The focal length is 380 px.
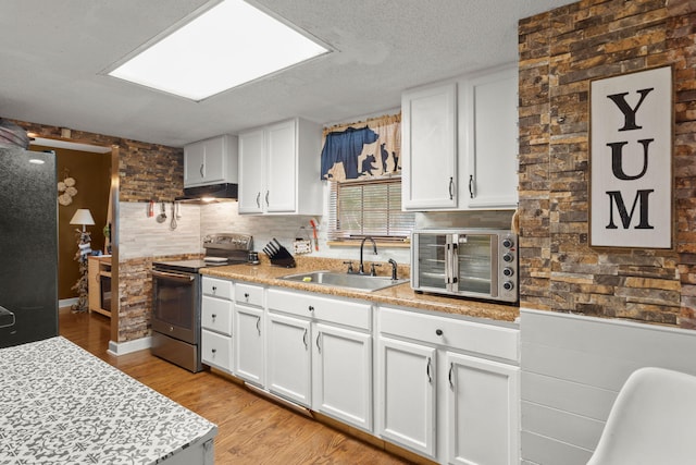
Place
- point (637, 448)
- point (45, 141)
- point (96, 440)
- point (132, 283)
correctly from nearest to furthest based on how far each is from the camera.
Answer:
point (96, 440) < point (637, 448) < point (132, 283) < point (45, 141)

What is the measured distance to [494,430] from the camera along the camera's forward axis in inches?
72.0

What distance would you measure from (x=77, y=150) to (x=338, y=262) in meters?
5.02

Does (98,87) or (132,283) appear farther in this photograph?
(132,283)

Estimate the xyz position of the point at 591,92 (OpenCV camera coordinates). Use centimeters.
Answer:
(94, -54, 146)

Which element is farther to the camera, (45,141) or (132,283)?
(45,141)

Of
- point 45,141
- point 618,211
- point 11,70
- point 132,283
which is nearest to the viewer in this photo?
point 618,211

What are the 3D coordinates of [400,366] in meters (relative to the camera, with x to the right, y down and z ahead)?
(0.30, 0.75, 2.12)

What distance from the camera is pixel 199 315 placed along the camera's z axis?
11.1ft

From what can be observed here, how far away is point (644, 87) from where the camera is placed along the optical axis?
1364 mm

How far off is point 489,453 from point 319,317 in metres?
1.20

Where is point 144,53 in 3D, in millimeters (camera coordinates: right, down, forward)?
(-1086, -950, 2018)

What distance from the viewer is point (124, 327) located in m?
3.88

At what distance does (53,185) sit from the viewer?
98.0 inches

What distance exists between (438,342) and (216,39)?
1.90 m

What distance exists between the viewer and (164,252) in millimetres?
4223

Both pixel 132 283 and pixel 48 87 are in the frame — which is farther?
pixel 132 283

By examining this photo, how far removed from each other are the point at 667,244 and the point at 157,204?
14.1 ft

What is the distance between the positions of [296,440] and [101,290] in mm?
4229

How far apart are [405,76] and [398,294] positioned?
1289 mm

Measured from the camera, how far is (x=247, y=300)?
9.77ft

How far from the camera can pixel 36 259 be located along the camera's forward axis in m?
2.39

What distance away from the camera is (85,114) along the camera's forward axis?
303cm
